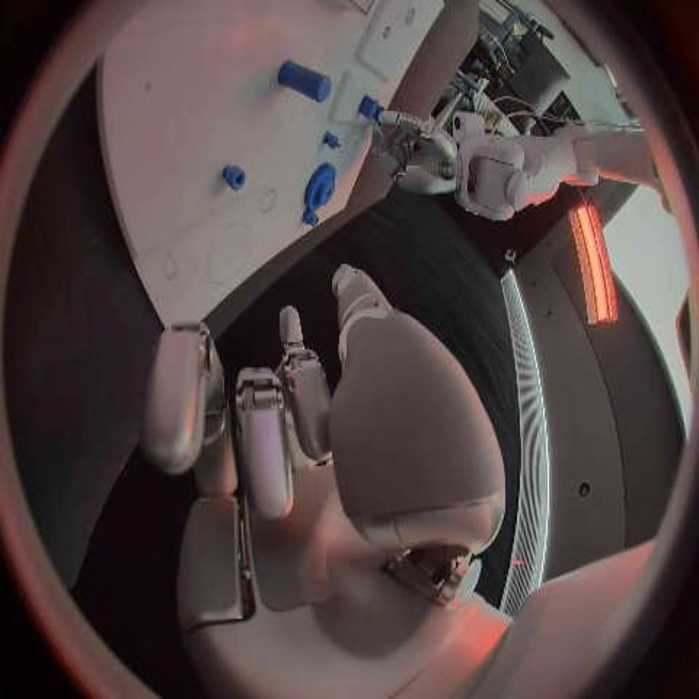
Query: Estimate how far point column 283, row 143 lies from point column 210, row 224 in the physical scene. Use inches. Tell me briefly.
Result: 3.6 inches
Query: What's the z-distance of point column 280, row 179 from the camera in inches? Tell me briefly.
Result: 7.0 inches or so.
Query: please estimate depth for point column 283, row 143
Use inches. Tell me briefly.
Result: Looks like 5.6 inches.
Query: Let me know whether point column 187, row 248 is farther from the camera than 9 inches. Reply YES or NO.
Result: NO.
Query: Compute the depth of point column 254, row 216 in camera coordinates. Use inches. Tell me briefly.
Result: Maybe 7.2 inches.
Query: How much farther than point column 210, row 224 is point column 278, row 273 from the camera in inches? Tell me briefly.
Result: 8.9 inches.
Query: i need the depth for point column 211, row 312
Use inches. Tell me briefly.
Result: Depth: 9.0 inches.
